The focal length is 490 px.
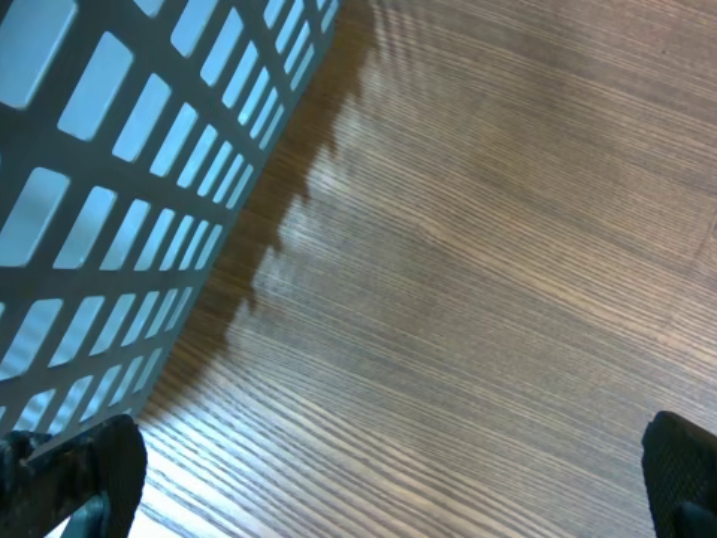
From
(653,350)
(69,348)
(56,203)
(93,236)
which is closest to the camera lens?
(56,203)

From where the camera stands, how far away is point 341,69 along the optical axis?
315 mm

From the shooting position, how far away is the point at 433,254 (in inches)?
11.79

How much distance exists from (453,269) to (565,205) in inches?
3.17

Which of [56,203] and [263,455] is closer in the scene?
[56,203]

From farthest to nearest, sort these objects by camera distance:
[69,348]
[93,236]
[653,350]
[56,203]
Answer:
[653,350] > [69,348] > [93,236] > [56,203]

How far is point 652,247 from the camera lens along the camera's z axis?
0.284 metres

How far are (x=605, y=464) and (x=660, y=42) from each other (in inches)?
10.47

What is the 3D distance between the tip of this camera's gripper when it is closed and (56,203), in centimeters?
11.2

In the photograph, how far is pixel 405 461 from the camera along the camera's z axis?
29.4 cm

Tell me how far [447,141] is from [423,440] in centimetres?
18.6

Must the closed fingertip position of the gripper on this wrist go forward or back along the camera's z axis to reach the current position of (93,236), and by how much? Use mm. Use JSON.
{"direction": "forward", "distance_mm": 65}

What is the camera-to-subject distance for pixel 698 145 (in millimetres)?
285

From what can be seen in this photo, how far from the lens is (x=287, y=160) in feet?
1.031

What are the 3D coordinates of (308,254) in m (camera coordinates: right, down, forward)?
(-0.031, -0.009, 0.309)

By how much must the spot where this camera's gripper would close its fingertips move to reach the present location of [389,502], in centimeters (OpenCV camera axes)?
(1.2, 10.8, 19.9)

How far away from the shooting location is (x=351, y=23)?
316 mm

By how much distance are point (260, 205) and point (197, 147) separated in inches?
4.77

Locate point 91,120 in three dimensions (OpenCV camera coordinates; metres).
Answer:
(-0.070, -0.039, 0.134)

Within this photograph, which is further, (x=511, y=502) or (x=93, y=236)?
(x=511, y=502)

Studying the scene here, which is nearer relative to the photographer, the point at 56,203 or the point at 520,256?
the point at 56,203

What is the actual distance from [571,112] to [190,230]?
236 millimetres

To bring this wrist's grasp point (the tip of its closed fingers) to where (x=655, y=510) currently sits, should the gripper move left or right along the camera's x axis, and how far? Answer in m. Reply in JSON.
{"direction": "right", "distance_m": 0.047}

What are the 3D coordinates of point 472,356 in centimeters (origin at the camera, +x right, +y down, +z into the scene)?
(7.0, 5.4, 29.3)

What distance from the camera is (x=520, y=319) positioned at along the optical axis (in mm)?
291

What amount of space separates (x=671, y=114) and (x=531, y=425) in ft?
0.699

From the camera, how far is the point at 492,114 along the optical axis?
301 mm
